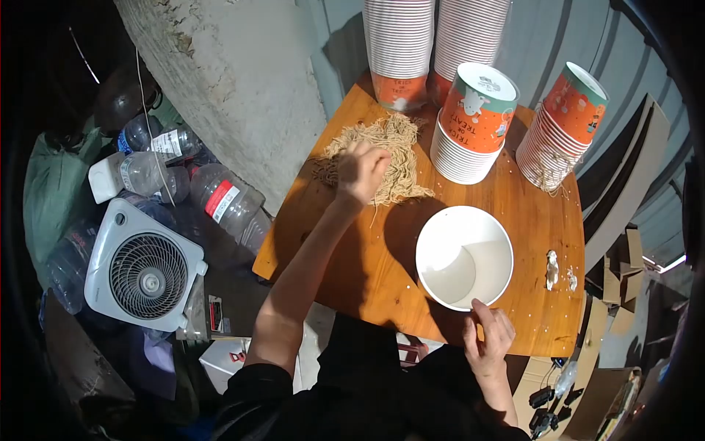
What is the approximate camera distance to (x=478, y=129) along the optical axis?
354 millimetres

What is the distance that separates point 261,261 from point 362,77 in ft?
2.386

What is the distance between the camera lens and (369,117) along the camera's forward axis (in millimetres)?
625

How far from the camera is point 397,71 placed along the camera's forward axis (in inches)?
19.09

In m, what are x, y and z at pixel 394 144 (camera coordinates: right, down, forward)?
(0.084, -0.151, 0.476)

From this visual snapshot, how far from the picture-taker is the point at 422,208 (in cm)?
49.2

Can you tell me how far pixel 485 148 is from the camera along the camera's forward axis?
1.270ft

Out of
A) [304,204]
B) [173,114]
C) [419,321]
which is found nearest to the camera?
[419,321]

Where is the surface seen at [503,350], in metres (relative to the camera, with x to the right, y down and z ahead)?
(0.208, 0.193, 0.222)

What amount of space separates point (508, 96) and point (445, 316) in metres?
0.429

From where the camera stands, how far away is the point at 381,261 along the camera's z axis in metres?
0.447

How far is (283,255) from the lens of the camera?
1.558ft

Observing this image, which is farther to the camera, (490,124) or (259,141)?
(259,141)

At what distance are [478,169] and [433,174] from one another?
113 mm

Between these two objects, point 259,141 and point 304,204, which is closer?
point 304,204

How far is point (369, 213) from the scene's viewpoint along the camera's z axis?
498mm

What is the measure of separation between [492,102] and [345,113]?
0.455 metres

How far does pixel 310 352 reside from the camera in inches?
37.69

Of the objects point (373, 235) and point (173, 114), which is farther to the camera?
point (173, 114)

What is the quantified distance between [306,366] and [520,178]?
3.932 ft

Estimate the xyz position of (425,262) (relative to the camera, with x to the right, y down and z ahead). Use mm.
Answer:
(138, 98, 427)

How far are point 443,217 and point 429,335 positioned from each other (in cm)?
22.8

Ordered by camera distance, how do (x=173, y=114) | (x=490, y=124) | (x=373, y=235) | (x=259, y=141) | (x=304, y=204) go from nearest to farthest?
(x=490, y=124)
(x=373, y=235)
(x=304, y=204)
(x=259, y=141)
(x=173, y=114)
